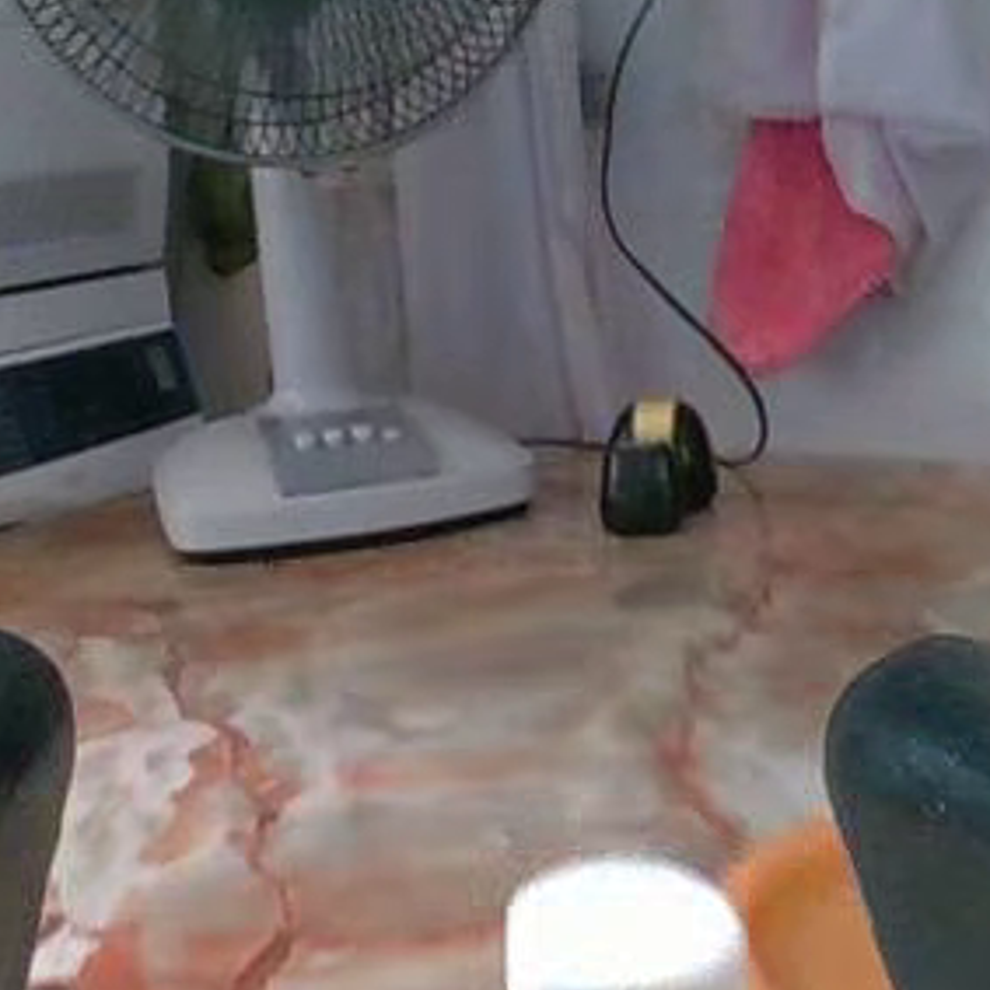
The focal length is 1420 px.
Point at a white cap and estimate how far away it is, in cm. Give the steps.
Pixel: (624, 949)
Endpoints: (508, 983), (741, 968)
Size in the image = √((741 - 508)² + (983 - 968)²) = 233 px
Real size ≈ 2.8 cm
Distance = focal length × real size / size in the image = 1420 × 2.8 / 233 = 17.1 cm
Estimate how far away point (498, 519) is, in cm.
87.6
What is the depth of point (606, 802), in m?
0.502
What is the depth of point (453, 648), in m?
0.665
